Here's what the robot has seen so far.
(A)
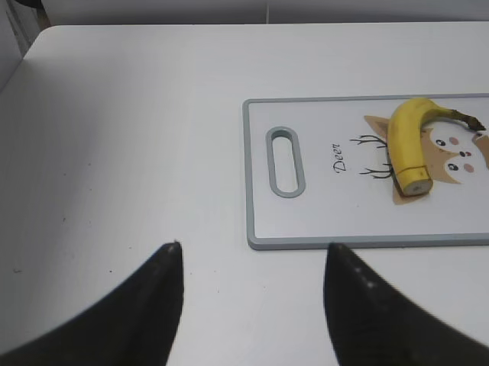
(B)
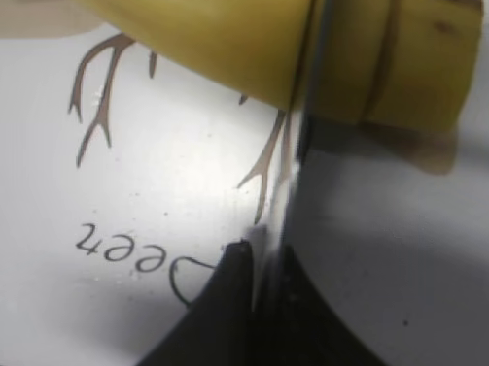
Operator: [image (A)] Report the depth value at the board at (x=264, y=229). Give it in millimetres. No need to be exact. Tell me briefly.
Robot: I'd say 387 millimeters.
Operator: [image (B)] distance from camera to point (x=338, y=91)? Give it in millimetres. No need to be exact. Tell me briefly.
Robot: It's roughly 89 millimeters from the lens.
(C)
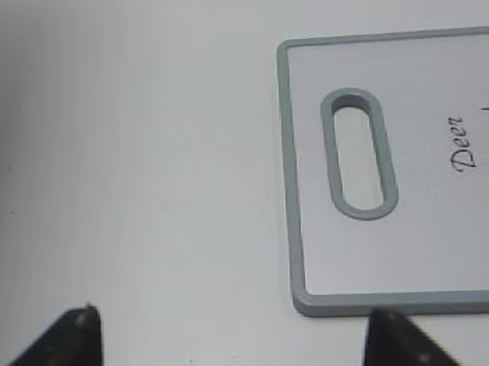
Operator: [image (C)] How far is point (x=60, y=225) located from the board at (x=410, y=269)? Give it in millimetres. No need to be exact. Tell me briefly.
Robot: Somewhere around 213 millimeters.
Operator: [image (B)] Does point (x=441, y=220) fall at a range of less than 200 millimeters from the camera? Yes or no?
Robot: yes
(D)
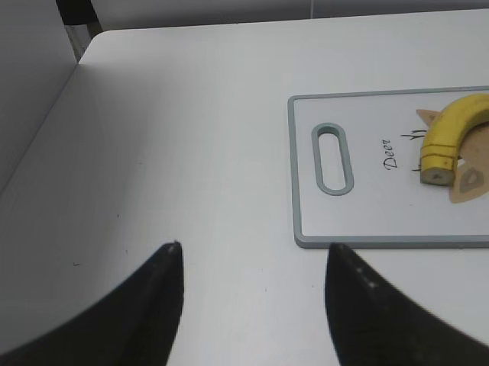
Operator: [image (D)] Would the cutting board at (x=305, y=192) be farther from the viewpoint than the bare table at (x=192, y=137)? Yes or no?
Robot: no
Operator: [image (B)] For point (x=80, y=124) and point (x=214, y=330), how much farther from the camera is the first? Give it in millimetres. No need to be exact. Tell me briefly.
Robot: About 38 millimeters further away.
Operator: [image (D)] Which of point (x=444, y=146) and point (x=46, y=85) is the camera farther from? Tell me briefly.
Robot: Probably point (x=46, y=85).
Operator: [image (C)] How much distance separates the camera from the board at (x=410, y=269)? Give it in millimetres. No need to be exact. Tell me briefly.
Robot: Maybe 387 millimeters.
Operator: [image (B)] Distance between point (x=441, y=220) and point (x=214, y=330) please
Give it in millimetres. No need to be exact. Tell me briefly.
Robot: Looks like 63 millimeters.
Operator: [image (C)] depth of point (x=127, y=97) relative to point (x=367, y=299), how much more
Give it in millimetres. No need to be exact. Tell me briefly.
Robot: Point (x=127, y=97) sits 122 millimeters further back.
